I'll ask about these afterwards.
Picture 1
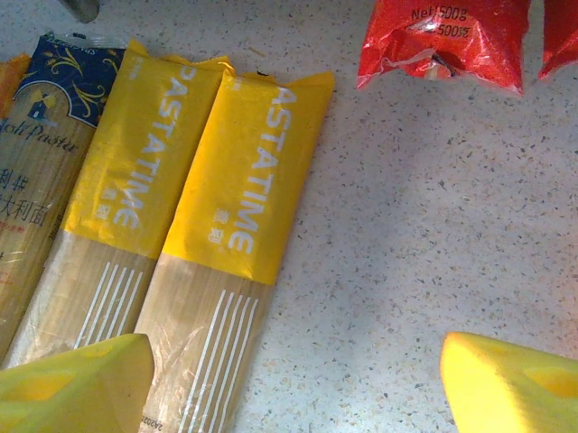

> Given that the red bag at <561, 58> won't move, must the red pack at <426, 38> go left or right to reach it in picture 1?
Right.
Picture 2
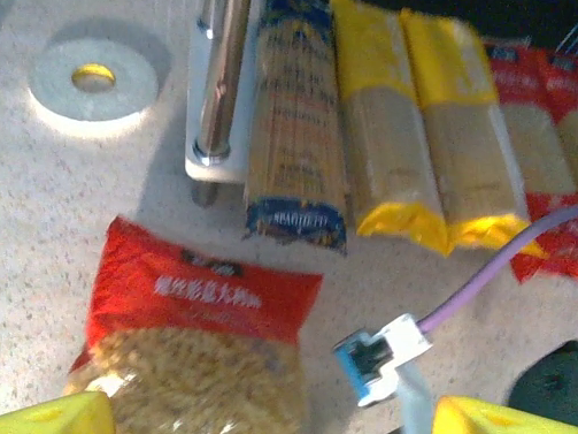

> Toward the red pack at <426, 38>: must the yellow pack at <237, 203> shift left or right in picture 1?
Right.
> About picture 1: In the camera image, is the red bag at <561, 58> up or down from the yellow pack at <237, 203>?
Up.
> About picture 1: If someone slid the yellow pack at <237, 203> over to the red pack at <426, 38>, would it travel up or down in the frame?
Up.
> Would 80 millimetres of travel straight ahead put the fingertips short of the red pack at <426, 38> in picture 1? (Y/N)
Y.
